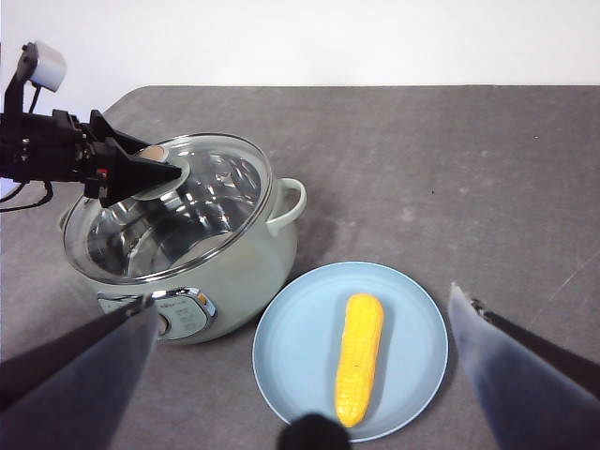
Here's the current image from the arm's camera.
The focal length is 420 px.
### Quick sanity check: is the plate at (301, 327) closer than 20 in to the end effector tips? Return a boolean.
true

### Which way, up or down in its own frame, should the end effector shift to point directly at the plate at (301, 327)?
down

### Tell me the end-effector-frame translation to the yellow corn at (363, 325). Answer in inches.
2.2 in to the right, then 6.9 in down, then 9.5 in forward

